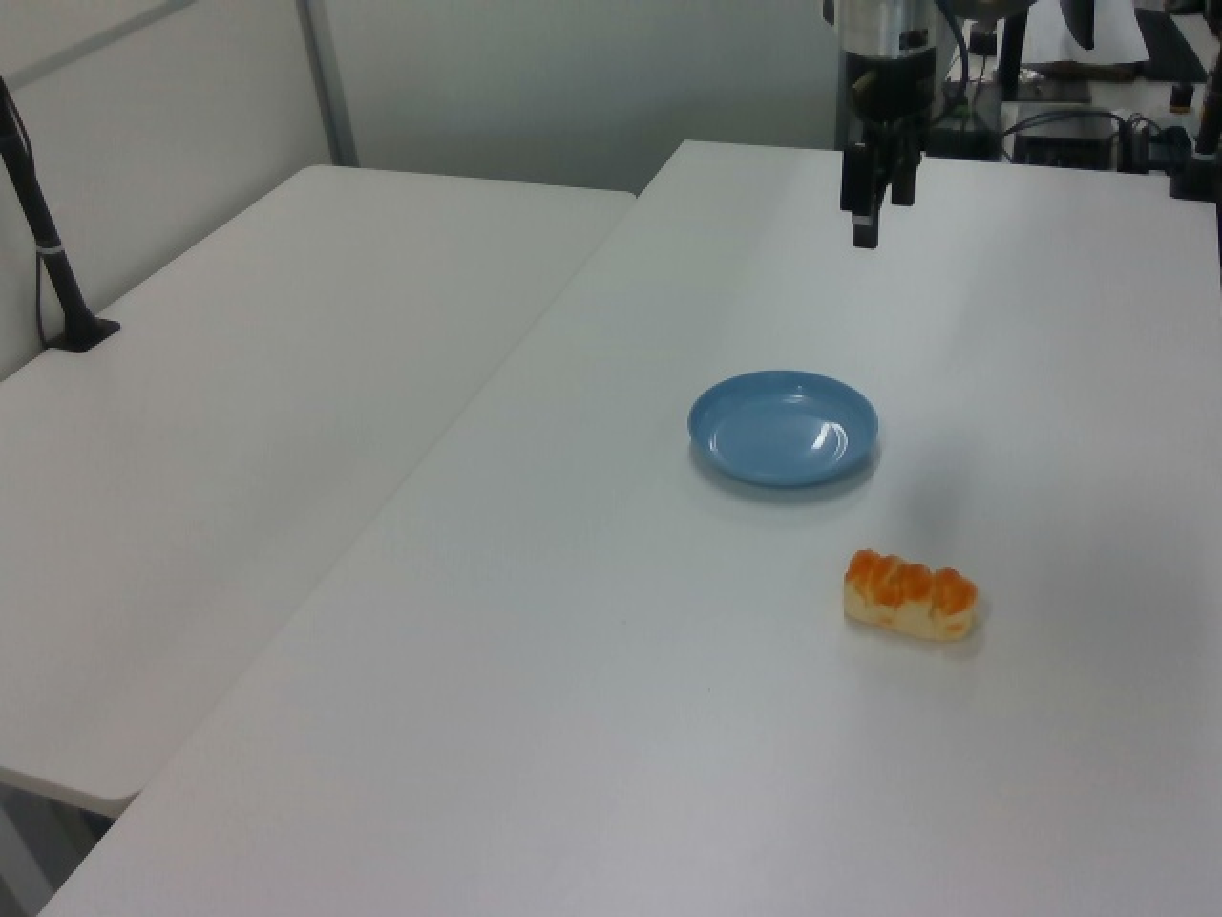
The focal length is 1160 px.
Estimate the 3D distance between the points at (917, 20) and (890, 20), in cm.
2.2
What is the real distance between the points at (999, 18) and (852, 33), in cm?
14.7
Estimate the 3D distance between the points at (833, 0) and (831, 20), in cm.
1.9
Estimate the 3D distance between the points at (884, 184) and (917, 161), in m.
0.089
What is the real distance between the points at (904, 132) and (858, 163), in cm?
7.7
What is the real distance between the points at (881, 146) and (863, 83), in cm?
5.5
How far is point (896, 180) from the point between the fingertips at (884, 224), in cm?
5.0
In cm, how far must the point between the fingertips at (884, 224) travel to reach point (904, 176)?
5.3
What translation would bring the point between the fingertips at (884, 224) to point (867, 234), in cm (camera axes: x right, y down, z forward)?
-2.7, 1.8, -4.9
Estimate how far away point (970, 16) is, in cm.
85.2
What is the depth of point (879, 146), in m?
1.004
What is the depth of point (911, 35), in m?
0.942
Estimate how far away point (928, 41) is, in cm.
95.2
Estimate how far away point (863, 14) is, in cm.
94.3
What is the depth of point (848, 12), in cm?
95.5
